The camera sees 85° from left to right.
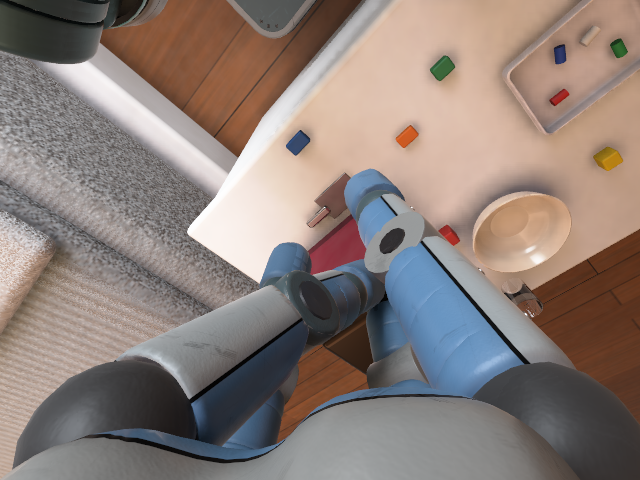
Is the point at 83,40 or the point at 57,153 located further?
the point at 57,153

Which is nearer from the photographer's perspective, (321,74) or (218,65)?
(321,74)

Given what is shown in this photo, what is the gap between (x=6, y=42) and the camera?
20.8 cm

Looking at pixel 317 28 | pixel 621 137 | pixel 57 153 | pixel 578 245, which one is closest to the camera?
pixel 621 137

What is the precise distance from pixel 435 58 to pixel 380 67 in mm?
73

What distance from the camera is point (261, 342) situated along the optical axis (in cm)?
7.0

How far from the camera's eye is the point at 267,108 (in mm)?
1255

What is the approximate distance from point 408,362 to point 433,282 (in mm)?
58

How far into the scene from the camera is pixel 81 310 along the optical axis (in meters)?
0.851

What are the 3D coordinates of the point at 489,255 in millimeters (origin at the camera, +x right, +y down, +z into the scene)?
(297, 27, 611)

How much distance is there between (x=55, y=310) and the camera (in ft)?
2.795

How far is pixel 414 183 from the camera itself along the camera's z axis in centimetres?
56.6

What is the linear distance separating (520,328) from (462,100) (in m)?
0.516

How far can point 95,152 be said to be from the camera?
89.4 centimetres

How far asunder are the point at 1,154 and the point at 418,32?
85.6cm

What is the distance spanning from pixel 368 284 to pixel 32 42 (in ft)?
0.829

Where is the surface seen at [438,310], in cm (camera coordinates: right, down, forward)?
(2.3, 1.3, 6.7)

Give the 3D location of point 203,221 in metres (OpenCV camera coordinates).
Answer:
(-0.204, -0.032, 0.612)

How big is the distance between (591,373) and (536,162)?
2173 mm

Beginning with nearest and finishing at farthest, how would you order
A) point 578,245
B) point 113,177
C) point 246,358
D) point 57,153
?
point 246,358
point 578,245
point 57,153
point 113,177

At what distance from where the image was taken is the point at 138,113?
3.406 feet

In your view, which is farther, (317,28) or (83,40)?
(317,28)

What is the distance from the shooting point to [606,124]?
1.672 feet
